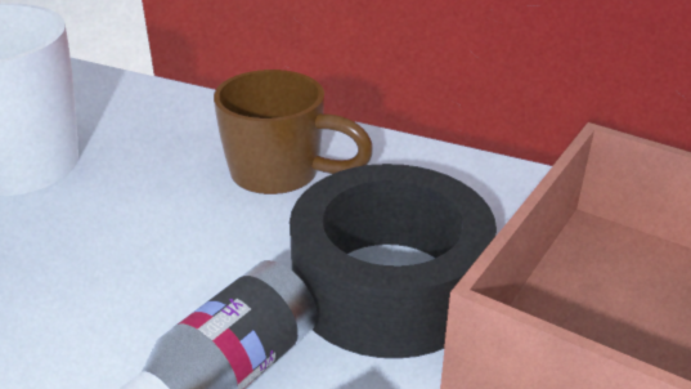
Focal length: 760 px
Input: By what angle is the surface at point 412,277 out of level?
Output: Approximately 0°.
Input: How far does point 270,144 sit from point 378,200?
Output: Approximately 8.4 cm.
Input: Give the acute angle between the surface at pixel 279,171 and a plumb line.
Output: Approximately 7°.
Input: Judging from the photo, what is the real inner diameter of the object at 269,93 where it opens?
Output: Approximately 6.5 cm.
